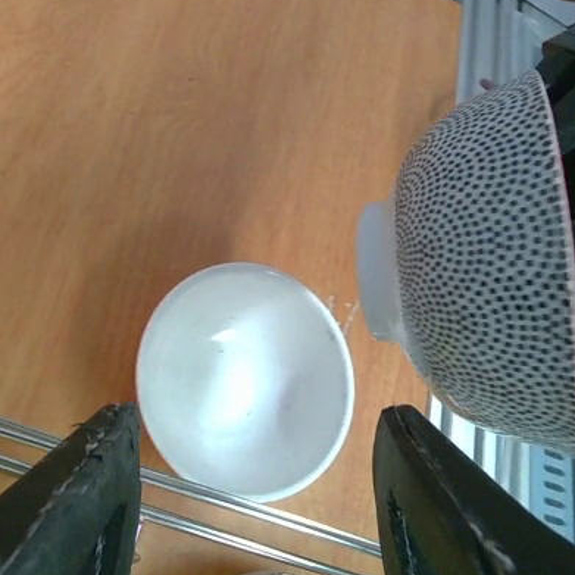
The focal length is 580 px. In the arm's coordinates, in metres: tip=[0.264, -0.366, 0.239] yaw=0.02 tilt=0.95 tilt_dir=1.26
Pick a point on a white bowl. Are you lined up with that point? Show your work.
White bowl: at (244, 377)
Going straight down, the gripper lands at: (70, 468)
Gap right in the image ≈ 0.089 m
Gap up in the image ≈ 0.051 m
Image right, in the arm's axes = (cos(yaw), sin(yaw)) = (cos(0.02), sin(0.02)) = (1.000, 0.020)
Image up, in the arm's axes = (-sin(yaw), cos(yaw)) = (-0.020, 1.000)
Move = gap right × image right + gap up × image up = 0.089 × (1.000, 0.020) + 0.051 × (-0.020, 1.000) = (0.088, 0.053) m
Goal = tip + move = (0.264, -0.366) + (0.088, 0.053) = (0.352, -0.313) m
Distance to move = √(0.088² + 0.053²) = 0.103 m
Lined up (within 0.02 m)? 0.103 ≥ 0.02, so no
